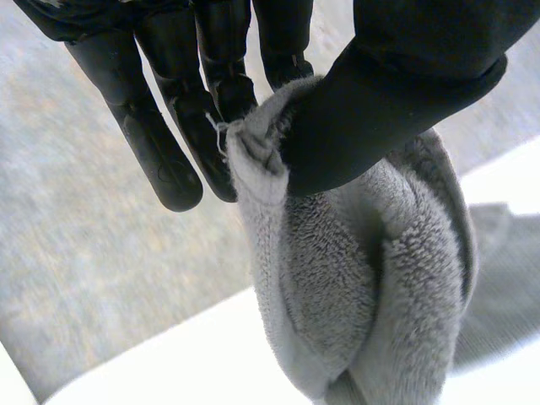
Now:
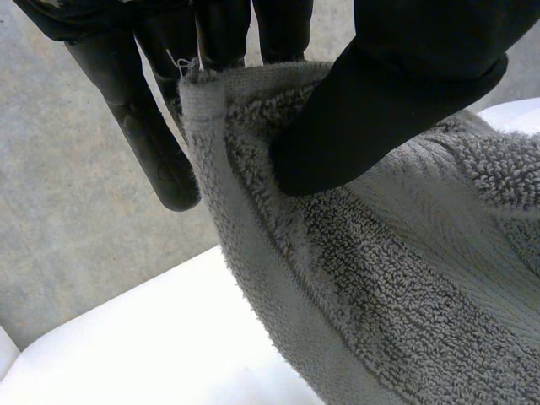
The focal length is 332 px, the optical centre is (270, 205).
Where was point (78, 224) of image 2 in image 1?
[110, 260]
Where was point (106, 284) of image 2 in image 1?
[137, 327]
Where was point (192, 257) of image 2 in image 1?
[231, 297]
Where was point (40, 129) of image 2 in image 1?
[75, 156]
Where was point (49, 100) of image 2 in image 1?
[85, 126]
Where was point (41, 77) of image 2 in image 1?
[79, 101]
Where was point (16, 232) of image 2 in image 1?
[43, 268]
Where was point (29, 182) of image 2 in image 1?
[60, 213]
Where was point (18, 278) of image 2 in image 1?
[43, 319]
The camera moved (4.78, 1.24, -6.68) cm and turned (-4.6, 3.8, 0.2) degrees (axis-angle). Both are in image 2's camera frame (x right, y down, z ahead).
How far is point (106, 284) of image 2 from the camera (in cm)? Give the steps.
Match in image 1: (137, 327)
Lens distortion: small
Corrected for the turn = (137, 327) rotated by (4.6, -3.8, -0.2) degrees = (115, 301)
Shift in y = 301 - 284 = 17 px
Pixels from centre = 301 - 205 = 96 px
Depth = (focal length × move down - pixels from centre × move ahead) / shift = (332 × 1.24 - 96 × (-6.68)) / 17 = (411.68 - (-641.28)) / 17 = 1052.96 / 17 = 61.9 cm
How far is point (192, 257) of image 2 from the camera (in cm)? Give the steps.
Match in image 1: (231, 297)
Lens distortion: small
Corrected for the turn = (231, 297) rotated by (4.6, -3.8, -0.2) degrees = (210, 270)
Shift in x = 210 - 192 = 18 px
Pixels from centre = 210 - 270 = -60 px
Depth = (focal length × move right - pixels from centre × move ahead) / shift = (332 × 4.78 - (-60) × (-6.68)) / 18 = (1586.96 - 400.8) / 18 = 1186.16 / 18 = 65.9 cm
